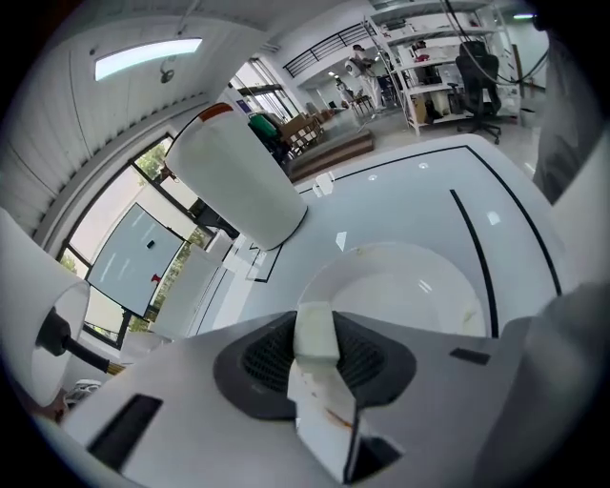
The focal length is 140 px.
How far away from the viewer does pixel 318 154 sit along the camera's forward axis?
98.25 inches

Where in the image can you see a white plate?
(409, 285)

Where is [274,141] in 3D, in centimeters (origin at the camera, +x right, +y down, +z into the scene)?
(-79.4, -241.9, 296.4)

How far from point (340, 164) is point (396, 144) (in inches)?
37.14

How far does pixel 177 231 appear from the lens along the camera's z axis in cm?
202.3

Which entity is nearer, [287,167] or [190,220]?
[190,220]

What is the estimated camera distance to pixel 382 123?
1.893 meters

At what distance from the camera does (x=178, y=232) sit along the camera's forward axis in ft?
6.681

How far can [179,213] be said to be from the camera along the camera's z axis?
2.043m

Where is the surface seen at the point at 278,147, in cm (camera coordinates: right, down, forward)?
(-68.9, -230.7, 305.5)

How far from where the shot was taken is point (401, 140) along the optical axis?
162.9cm

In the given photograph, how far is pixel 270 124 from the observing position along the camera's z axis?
2794mm

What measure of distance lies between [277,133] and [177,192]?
255.3cm

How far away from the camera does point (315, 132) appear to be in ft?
9.195

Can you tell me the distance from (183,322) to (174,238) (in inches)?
72.73

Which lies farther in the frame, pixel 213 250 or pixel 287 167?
pixel 287 167

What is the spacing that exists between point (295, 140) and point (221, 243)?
9.156 ft
